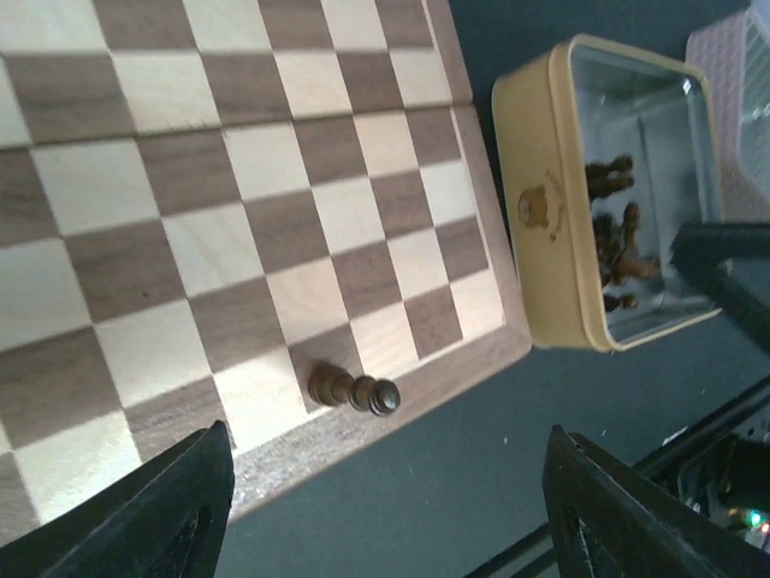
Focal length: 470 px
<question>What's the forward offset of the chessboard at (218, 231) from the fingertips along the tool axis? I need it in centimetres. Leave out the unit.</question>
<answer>9.8</answer>
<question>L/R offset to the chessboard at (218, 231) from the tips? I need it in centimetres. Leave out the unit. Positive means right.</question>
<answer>-6.5</answer>
